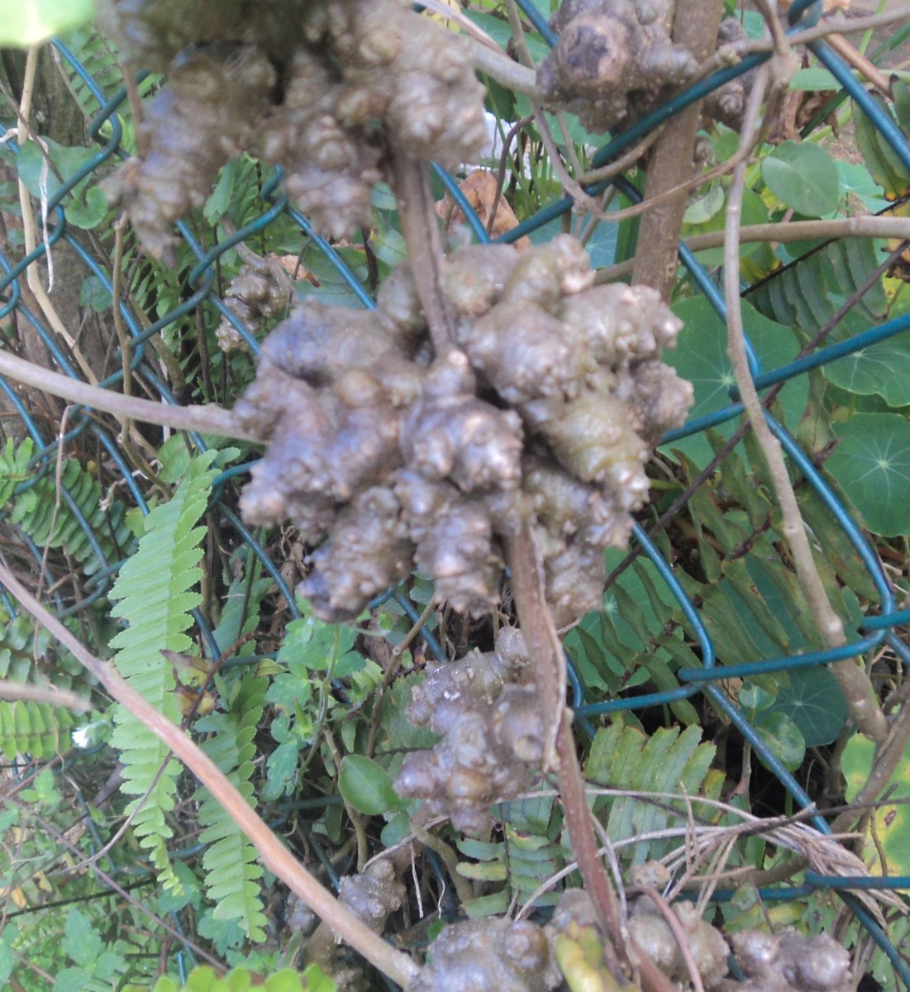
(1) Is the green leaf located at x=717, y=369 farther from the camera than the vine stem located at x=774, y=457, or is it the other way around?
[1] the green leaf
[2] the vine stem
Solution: 1
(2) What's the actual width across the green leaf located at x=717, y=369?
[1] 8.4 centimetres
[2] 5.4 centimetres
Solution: 2
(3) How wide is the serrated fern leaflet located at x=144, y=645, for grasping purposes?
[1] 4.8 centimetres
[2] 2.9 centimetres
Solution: 2
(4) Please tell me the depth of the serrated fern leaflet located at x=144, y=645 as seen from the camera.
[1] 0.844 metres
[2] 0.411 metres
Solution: 2
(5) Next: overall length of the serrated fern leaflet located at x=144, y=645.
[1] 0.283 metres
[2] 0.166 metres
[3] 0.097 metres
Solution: 2
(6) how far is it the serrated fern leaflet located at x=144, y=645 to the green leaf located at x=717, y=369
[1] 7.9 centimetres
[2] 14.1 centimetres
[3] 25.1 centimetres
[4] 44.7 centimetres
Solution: 3
